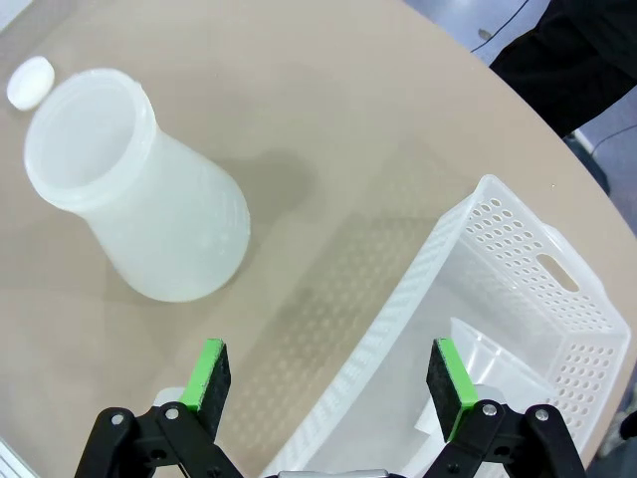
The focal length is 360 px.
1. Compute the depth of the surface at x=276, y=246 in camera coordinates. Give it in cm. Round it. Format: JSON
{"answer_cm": 27}
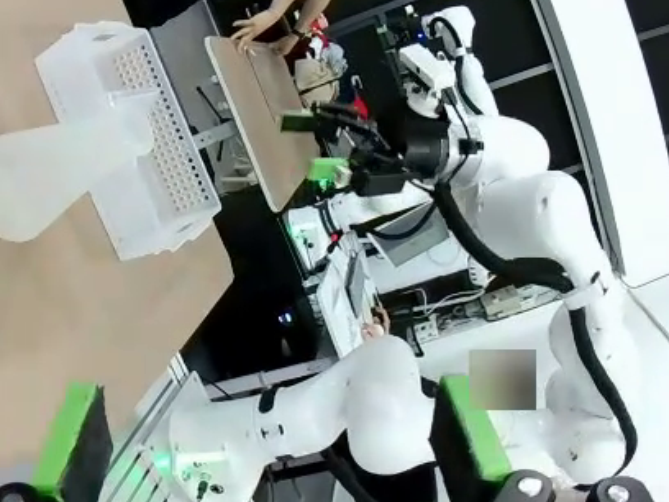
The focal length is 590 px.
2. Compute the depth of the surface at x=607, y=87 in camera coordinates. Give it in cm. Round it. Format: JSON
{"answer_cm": 399}
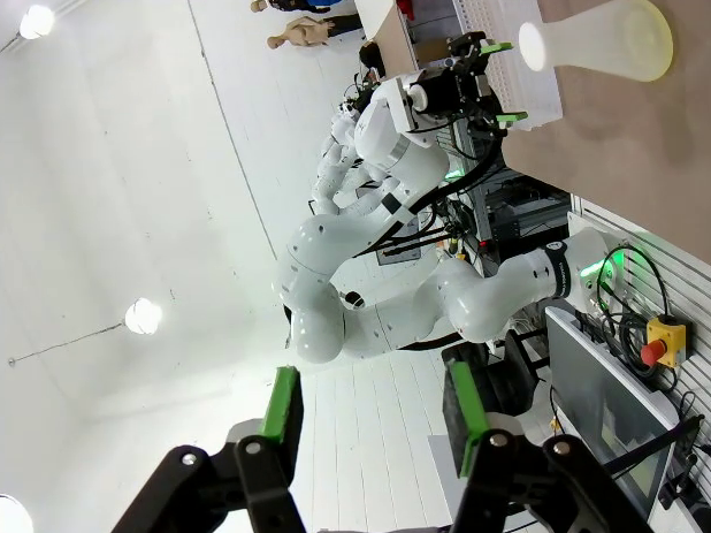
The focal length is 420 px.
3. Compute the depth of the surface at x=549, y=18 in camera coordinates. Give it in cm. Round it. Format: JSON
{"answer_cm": 53}
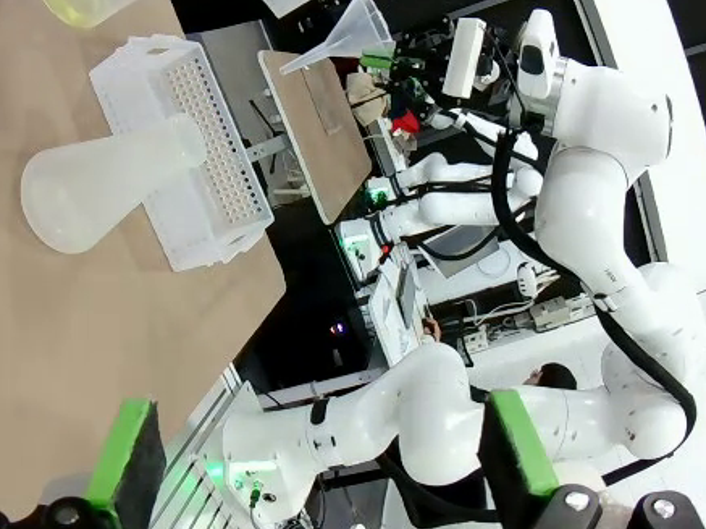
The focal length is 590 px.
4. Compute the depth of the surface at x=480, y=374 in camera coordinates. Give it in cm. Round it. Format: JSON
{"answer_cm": 434}
